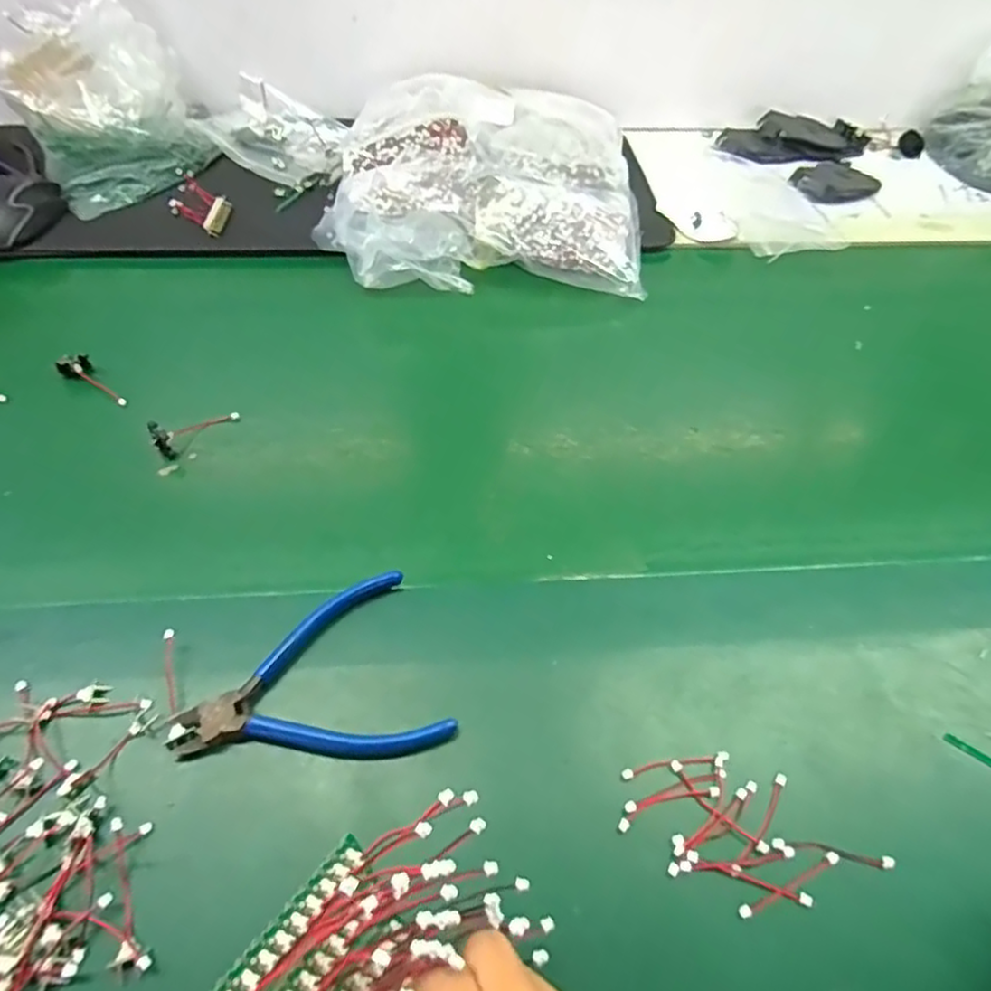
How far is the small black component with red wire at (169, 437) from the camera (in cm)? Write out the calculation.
Edges: (148, 430), (240, 420)
Physical span parallel to the image plane ≈ 6.9 cm
Span in the image = sqrt((240 - 148)^2 + (430 - 420)^2) = 93 px
Focal length ≈ 650 px
Depth = focal length * physical span / span in the image = 650 * 6.9 / 93 = 48.2 cm
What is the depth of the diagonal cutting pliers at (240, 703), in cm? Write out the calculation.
Edges: (165, 744), (456, 723)
Physical span parallel to the image plane ≈ 16.0 cm
Span in the image = sqrt((456 - 165)^2 + (744 - 723)^2) = 292 px
Depth = focal length * physical span / span in the image = 650 * 16.0 / 292 = 35.6 cm
